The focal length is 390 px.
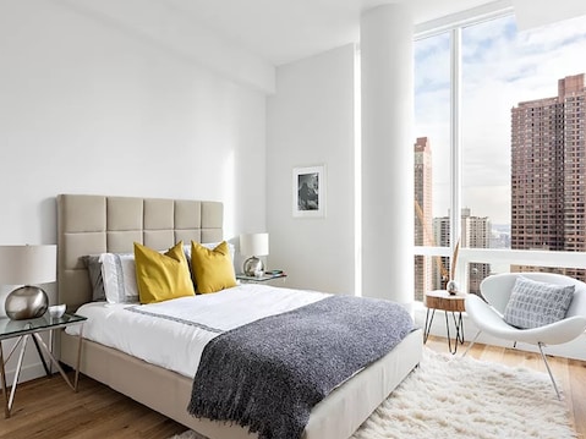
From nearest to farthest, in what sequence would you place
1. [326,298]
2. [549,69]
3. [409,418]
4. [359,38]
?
[409,418] < [326,298] < [549,69] < [359,38]

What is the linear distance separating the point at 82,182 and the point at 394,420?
111 inches

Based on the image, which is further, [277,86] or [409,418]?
[277,86]

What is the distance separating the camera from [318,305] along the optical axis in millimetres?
2669

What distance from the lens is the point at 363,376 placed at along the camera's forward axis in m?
2.07

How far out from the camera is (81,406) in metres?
2.41

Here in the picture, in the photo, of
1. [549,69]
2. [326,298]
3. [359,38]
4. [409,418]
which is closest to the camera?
[409,418]

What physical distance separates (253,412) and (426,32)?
13.2 feet

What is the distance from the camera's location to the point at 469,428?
2.10m

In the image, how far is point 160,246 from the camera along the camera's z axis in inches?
142

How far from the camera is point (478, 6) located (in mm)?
3753

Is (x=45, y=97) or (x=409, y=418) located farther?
(x=45, y=97)

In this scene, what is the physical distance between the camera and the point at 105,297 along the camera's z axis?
9.59ft

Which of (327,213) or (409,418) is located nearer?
(409,418)

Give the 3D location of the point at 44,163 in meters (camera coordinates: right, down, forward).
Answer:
(-1.84, -0.42, 2.91)

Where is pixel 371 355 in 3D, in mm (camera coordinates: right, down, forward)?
(430, 749, 2147)

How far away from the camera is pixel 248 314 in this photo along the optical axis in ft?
8.03

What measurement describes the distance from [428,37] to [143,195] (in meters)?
3.34

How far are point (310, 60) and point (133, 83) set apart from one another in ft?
6.89

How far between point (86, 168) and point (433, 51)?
3.58m

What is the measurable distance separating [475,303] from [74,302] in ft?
10.3

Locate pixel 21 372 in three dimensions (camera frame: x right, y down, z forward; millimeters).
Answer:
(-1939, 1093, 2758)

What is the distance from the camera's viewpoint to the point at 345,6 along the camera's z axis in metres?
3.72
